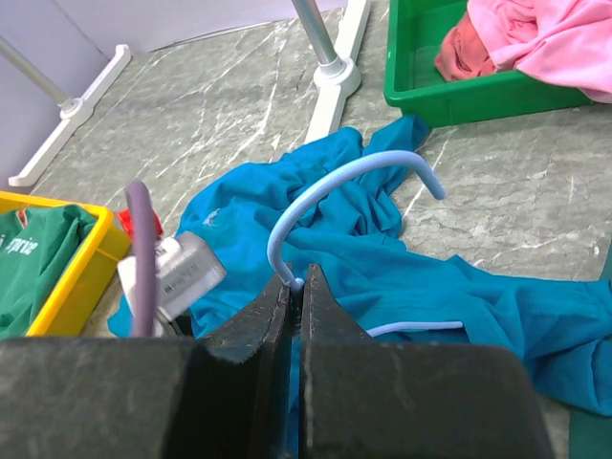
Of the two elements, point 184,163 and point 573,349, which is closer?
point 573,349

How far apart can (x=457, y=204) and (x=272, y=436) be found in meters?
0.33

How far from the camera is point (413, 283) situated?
1.043ft

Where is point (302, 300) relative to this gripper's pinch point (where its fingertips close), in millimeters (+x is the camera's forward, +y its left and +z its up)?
(-41, -2, -3)

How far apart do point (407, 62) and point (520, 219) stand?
24.0 centimetres

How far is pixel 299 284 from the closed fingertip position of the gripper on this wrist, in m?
0.03

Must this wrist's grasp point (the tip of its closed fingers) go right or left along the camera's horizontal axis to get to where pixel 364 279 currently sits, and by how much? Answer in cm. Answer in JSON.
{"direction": "right", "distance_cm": 5.0}

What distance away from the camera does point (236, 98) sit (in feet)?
1.93

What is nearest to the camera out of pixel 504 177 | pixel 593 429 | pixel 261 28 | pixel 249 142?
pixel 593 429

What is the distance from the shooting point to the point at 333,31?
1.915ft

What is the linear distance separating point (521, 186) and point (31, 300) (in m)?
0.54

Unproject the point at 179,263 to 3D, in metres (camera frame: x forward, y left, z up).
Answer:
(0.191, 0.068, -0.018)

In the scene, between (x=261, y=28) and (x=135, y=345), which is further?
(x=261, y=28)

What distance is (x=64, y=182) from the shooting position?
0.66 m

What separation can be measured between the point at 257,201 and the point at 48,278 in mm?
265

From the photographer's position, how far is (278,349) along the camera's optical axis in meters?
0.07

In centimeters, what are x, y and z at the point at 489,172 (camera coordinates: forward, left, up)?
(36.4, -17.1, 5.3)

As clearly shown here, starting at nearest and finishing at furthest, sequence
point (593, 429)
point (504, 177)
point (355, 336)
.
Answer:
point (355, 336)
point (593, 429)
point (504, 177)

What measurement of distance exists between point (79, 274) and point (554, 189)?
0.50 meters

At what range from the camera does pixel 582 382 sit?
22.8cm

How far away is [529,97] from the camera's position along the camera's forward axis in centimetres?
35.5

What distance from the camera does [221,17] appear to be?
72.2 cm

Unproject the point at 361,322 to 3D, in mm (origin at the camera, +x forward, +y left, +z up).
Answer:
(295, -38, -75)

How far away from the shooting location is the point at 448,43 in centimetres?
43.8

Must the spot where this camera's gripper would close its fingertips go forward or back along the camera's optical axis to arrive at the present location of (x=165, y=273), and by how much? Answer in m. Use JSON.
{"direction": "forward", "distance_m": 0.039}

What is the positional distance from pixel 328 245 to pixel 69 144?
644mm
